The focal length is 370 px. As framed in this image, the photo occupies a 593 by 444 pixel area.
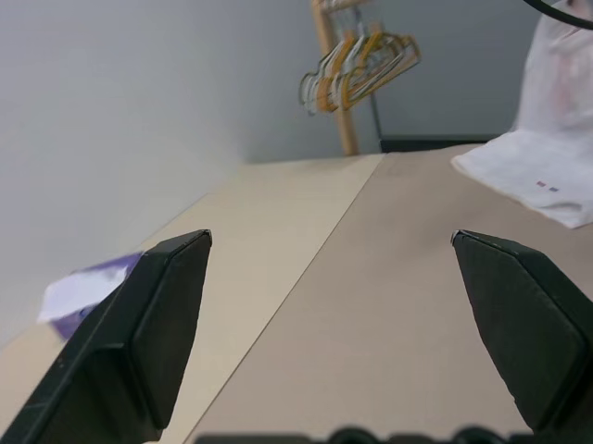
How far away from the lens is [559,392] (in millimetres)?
63

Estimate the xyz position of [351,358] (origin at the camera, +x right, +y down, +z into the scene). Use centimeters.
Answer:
(4.9, 12.2, 32.6)

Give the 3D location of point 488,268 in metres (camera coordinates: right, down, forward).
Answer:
(0.047, 0.011, 0.088)

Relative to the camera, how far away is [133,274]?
2.84 inches

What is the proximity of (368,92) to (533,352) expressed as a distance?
0.689 metres

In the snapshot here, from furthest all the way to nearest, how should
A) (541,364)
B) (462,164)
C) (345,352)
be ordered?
(462,164)
(345,352)
(541,364)

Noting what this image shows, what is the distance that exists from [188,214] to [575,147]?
700 millimetres

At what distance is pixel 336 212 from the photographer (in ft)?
1.951

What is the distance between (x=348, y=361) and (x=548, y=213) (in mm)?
318

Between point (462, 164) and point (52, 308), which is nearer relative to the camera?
point (52, 308)

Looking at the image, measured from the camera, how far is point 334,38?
716mm

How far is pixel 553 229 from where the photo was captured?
0.414 metres

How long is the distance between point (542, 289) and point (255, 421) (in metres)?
0.288

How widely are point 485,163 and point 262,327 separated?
1.483 ft

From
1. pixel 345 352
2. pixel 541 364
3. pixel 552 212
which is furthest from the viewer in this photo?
pixel 552 212

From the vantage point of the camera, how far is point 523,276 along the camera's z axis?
0.240ft

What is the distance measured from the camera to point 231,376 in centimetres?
35.2

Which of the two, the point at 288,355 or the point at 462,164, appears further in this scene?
the point at 462,164

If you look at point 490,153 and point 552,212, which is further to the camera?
point 490,153

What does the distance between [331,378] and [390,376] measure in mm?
51

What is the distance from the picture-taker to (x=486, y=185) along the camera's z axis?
1.768ft

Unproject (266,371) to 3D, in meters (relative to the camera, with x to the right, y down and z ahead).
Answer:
(-0.029, 0.141, 0.345)

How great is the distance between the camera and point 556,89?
58.0 centimetres
